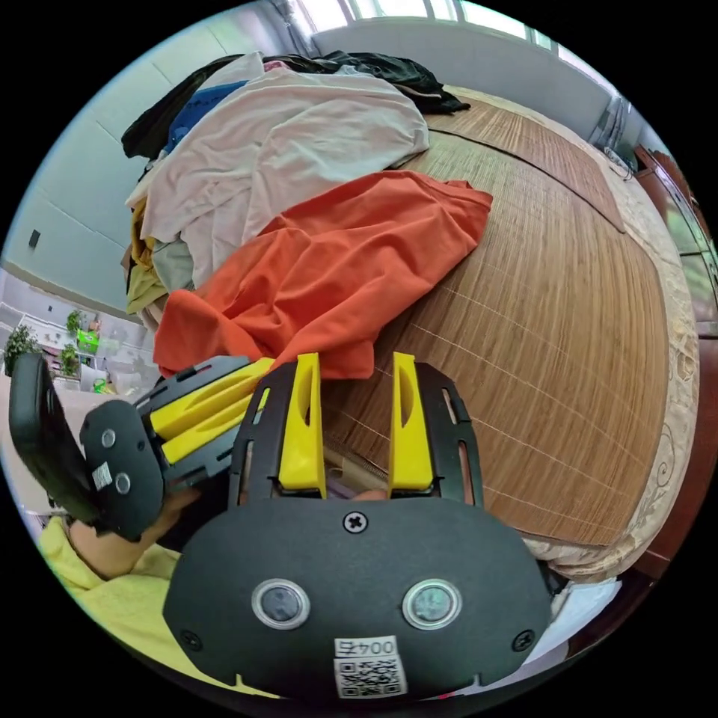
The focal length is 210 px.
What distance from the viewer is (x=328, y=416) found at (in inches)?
10.24

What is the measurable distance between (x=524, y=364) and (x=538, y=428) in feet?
0.29

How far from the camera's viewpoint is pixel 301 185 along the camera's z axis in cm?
26.5

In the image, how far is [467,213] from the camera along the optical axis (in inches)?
9.86

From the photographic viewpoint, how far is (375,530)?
0.04 m

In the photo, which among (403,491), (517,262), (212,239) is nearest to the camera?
(403,491)

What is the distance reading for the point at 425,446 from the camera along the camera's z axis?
0.233ft

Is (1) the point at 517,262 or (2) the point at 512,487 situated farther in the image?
(1) the point at 517,262

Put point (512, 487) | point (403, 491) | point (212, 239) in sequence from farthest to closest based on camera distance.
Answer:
point (212, 239) → point (512, 487) → point (403, 491)

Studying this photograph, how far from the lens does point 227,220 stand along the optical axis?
278 mm

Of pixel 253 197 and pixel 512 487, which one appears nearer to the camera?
pixel 512 487

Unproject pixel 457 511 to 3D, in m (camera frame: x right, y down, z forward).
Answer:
(0.027, 0.041, 0.046)

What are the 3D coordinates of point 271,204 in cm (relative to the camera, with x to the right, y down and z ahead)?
(-15.4, -27.2, 27.2)

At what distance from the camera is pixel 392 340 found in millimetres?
264

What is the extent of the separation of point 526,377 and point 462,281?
159mm

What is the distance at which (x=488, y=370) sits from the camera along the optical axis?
236 mm

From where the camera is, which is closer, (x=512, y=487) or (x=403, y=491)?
(x=403, y=491)

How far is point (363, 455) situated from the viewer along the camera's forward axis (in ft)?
0.80

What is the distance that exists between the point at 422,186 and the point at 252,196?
0.28 m

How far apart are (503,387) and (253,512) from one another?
28.1 cm

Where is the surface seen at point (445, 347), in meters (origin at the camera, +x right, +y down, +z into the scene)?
(0.106, -0.022, 0.251)

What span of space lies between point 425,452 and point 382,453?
0.620 feet

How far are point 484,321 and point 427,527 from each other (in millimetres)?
270
